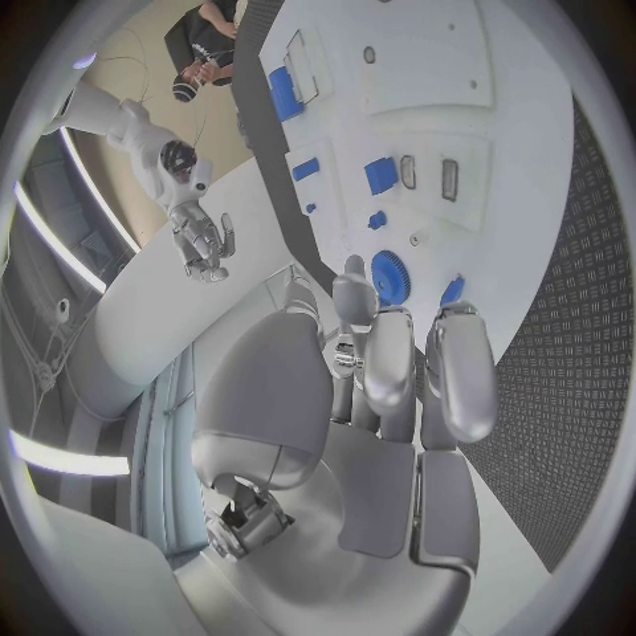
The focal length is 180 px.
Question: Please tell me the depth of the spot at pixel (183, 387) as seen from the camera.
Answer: About 179.0 cm.

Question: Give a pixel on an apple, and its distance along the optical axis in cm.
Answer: Apple not visible.

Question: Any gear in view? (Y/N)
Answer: Y.

